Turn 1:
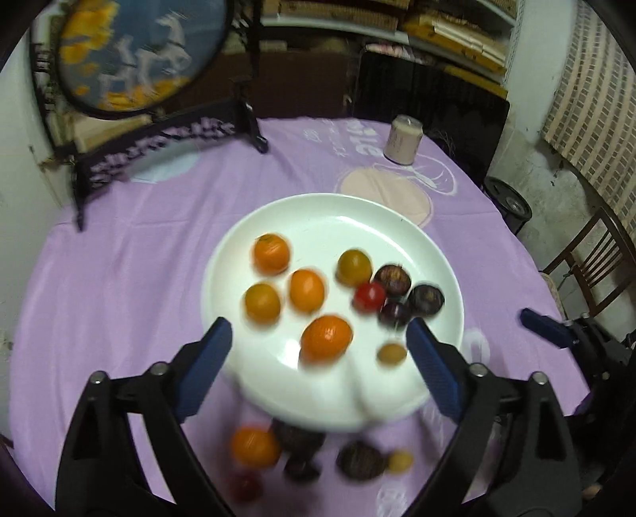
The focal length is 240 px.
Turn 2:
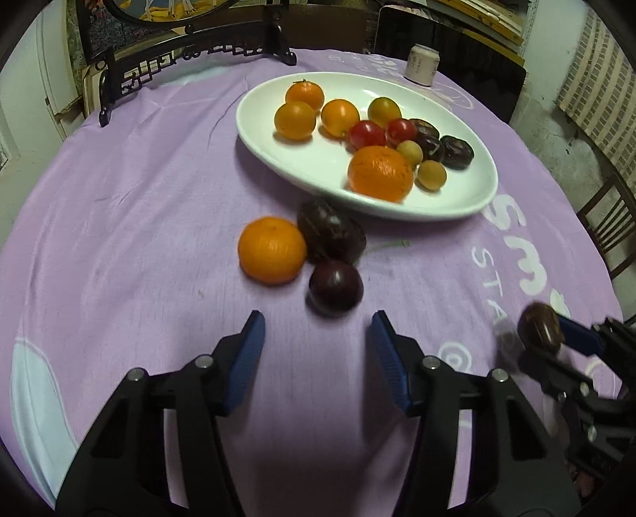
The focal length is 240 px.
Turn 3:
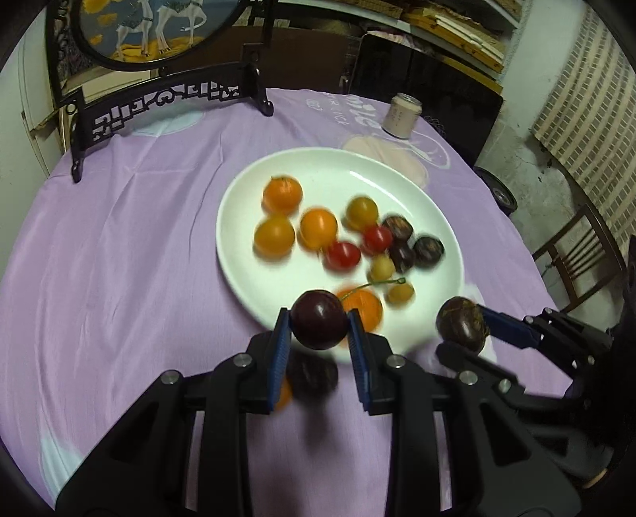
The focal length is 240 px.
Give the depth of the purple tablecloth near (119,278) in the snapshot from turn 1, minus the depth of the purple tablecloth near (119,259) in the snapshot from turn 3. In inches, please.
1.4 in
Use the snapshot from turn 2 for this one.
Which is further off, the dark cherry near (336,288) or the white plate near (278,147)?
the white plate
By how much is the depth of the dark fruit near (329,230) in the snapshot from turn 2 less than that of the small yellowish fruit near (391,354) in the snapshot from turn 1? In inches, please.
2.7 in
